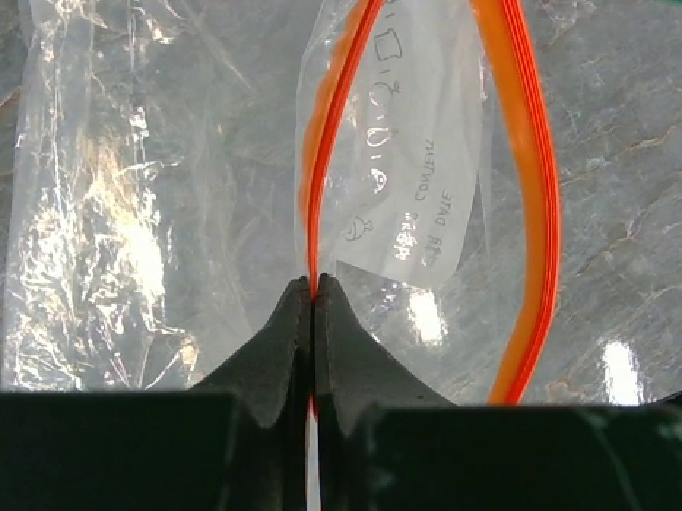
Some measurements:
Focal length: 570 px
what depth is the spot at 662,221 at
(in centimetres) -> 33.5cm
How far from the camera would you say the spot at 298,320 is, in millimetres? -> 115mm
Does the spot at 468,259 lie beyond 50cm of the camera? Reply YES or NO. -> NO
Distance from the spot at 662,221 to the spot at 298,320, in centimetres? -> 29.5cm
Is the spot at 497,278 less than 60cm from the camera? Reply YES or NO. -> YES
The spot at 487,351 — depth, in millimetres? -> 334mm
